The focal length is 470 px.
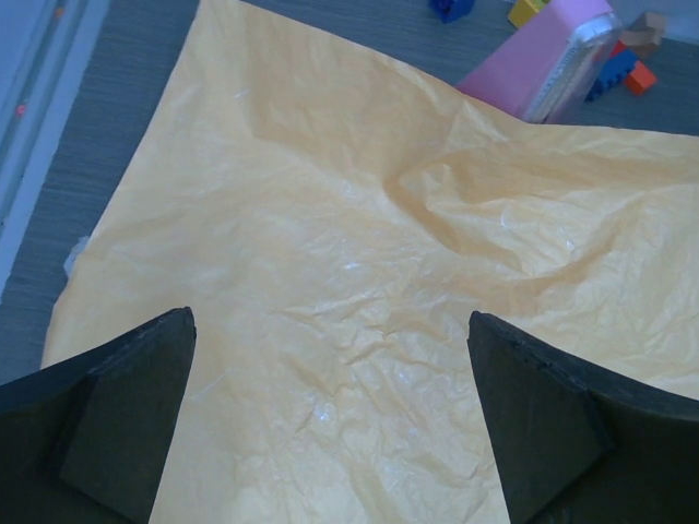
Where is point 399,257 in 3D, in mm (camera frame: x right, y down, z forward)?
(45, -4, 434)

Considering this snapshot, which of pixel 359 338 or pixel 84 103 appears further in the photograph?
pixel 84 103

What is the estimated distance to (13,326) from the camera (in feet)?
1.189

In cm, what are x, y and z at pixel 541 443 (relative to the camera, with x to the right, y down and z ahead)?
(4.0, 3.8, 9.9)

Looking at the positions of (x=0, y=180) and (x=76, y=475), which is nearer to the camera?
(x=76, y=475)

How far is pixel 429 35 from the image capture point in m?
0.532

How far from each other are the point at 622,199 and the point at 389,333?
0.761ft

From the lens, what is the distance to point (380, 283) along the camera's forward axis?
16.67 inches

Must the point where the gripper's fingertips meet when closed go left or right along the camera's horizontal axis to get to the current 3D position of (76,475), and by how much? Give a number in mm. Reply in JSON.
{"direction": "left", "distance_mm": 41}

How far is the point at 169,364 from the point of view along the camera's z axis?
0.127 m

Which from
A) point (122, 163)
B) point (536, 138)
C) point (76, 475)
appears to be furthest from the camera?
point (122, 163)

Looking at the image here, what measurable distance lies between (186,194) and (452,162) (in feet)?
0.763

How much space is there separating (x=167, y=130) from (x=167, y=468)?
0.288m

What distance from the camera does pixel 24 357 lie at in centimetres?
35.6

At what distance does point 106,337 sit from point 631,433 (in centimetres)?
38.0

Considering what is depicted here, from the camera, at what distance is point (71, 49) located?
17.90 inches

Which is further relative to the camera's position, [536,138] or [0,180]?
[0,180]

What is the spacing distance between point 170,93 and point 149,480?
1.303ft

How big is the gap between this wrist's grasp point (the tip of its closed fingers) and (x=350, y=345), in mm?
258

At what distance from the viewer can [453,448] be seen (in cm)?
38.7

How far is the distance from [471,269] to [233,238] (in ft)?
0.705

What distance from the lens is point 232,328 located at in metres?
0.390

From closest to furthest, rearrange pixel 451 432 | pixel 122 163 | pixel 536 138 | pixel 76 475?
pixel 76 475 < pixel 536 138 < pixel 451 432 < pixel 122 163

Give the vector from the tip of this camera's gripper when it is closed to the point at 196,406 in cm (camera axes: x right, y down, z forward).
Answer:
(-11.3, 9.4, 21.5)

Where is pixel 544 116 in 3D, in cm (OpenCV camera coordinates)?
(14.5, -10.9, 35.5)

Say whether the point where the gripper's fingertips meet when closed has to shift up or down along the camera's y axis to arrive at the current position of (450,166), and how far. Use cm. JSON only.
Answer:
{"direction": "up", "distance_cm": 9.8}

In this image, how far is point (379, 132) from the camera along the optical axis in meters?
0.410
